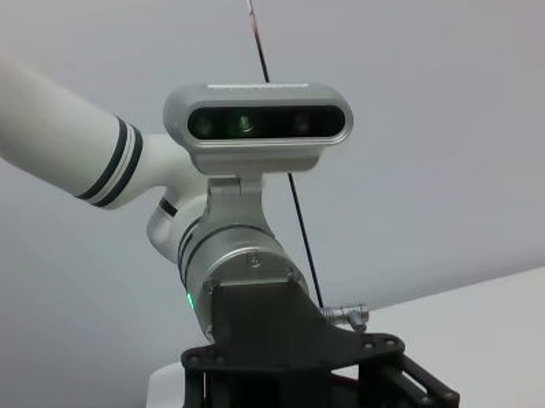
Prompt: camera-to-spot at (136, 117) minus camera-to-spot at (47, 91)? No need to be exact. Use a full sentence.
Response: The difference in camera distance, the spot at (136, 117) minus the spot at (47, 91), is 13 inches.

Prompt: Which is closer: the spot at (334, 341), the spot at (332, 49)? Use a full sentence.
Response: Between the spot at (334, 341) and the spot at (332, 49), the one closer to the camera is the spot at (334, 341).

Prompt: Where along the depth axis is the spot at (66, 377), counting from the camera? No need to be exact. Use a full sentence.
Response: From the look of it, the spot at (66, 377) is 34 inches from the camera.

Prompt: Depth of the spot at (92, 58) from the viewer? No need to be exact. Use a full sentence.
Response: The spot at (92, 58) appears at a camera distance of 33 inches.

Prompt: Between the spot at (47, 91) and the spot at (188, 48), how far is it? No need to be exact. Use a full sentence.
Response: The distance from the spot at (188, 48) to the spot at (47, 91) is 14 inches.

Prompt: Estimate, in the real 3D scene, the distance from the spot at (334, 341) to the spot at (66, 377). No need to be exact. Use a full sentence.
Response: The estimated distance from the spot at (66, 377) to the spot at (334, 341) is 22 inches.

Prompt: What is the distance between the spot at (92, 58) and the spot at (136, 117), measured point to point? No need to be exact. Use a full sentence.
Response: The Euclidean distance from the spot at (92, 58) to the spot at (136, 117) measures 3 inches.

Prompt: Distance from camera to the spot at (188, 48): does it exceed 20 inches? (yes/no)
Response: yes

